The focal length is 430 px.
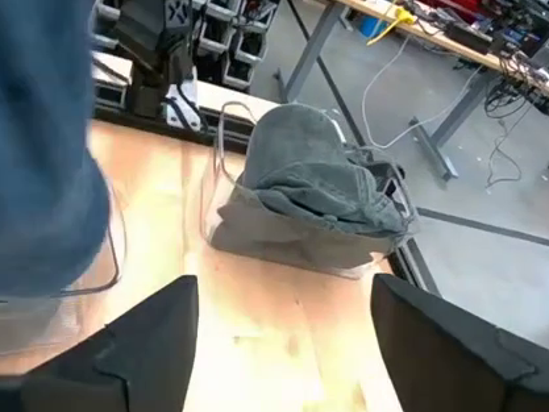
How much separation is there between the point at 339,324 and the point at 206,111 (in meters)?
0.376

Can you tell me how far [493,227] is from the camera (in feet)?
8.936

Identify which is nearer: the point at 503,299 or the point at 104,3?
the point at 104,3

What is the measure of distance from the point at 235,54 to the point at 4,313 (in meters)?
2.067

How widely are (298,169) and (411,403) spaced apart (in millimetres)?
386

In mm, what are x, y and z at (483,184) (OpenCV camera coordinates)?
(1472, -146, 3106)

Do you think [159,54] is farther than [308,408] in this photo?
Yes

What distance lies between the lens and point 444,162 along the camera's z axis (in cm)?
293.3

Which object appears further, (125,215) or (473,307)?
(473,307)

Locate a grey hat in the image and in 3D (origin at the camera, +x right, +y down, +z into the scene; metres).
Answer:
(319, 177), at (0.047, -0.031, 0.466)

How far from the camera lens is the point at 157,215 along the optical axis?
1.626 feet

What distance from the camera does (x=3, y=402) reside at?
0.106 ft

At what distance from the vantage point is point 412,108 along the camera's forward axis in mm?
3584

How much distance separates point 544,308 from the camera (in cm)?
230.5

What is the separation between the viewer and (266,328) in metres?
0.448

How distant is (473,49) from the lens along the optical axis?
7.826 feet

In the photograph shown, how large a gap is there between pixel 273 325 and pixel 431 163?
9.158ft

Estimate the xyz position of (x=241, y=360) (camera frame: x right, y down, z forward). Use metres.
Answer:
(-0.033, 0.151, 0.409)
